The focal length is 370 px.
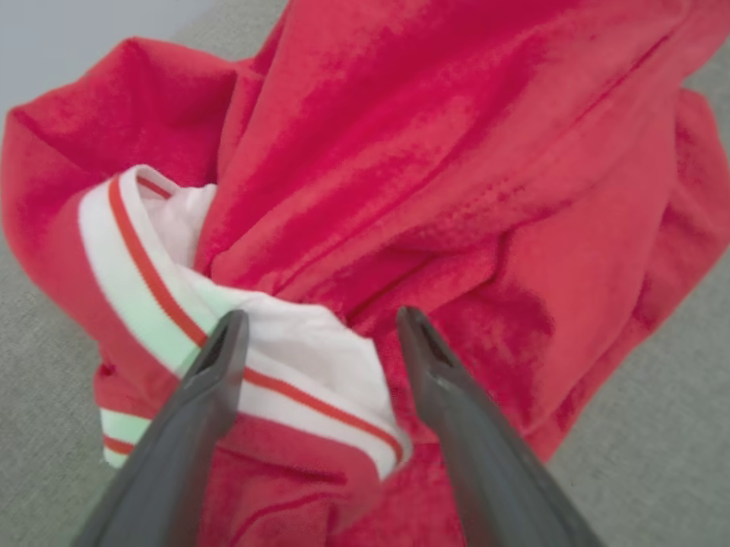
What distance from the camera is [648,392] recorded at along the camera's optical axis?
0.509ft

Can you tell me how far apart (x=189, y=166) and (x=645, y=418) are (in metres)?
0.197

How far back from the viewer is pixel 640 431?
15.1 centimetres

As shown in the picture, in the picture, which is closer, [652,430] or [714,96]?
[652,430]

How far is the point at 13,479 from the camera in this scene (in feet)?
0.446

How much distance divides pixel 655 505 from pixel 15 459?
0.252 metres

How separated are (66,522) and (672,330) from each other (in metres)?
0.253

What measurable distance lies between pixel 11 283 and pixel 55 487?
0.320 ft

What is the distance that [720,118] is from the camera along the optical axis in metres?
0.199

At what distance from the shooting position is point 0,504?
0.133m

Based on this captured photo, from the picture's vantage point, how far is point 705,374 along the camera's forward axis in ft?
0.524

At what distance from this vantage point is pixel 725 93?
20.6 cm

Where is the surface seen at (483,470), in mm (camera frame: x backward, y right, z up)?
(-65, 20, -33)

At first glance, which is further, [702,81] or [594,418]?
[702,81]

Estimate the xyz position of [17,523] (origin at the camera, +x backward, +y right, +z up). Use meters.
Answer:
(-0.131, -0.137, -0.100)

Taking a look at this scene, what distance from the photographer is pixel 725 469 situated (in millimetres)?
151
